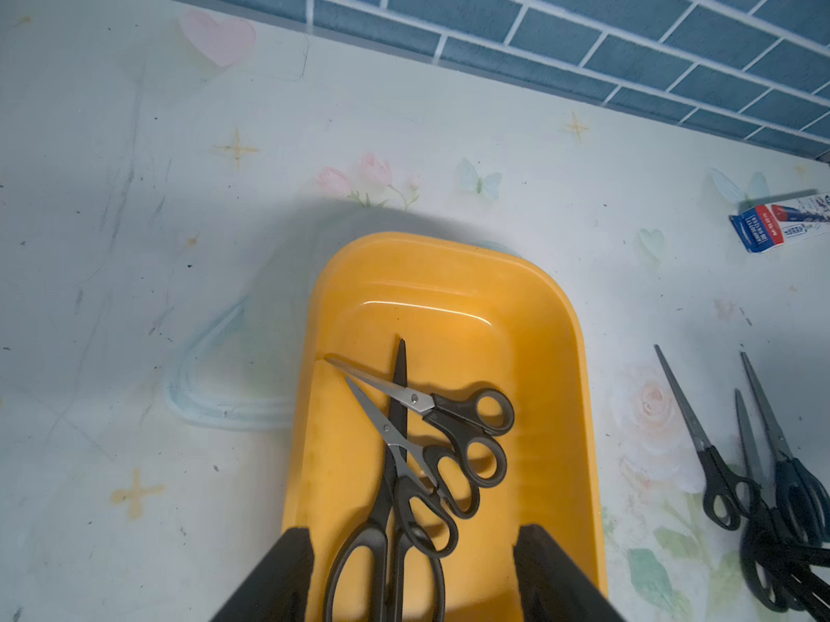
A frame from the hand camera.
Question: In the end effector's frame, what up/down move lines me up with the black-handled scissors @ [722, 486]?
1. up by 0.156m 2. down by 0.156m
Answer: 2

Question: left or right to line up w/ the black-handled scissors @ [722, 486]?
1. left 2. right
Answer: 2

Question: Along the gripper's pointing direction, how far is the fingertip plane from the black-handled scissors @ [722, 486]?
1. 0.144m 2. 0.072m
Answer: 1

